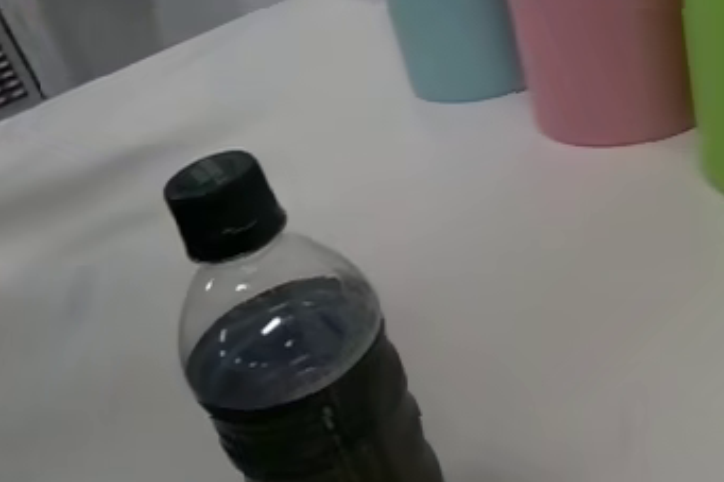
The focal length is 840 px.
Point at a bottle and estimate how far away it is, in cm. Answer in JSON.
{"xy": [313, 398], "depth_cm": 25.8}
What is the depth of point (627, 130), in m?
0.590
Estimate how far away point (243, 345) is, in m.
0.252
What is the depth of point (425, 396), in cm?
42.6
